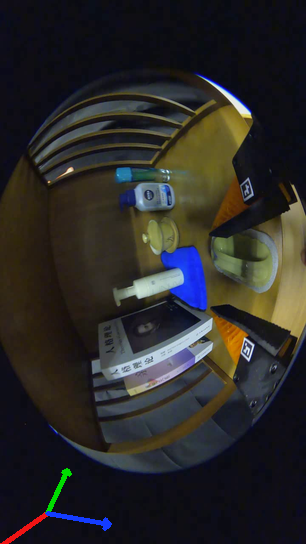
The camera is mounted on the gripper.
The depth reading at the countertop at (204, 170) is 185mm.
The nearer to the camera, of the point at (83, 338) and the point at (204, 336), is the point at (204, 336).
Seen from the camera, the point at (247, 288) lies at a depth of 168mm.
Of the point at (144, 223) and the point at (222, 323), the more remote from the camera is the point at (144, 223).
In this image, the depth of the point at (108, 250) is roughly 336mm.
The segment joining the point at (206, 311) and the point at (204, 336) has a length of 73mm.
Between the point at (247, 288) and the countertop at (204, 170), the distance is 211mm.
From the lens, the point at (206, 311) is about 278mm away.
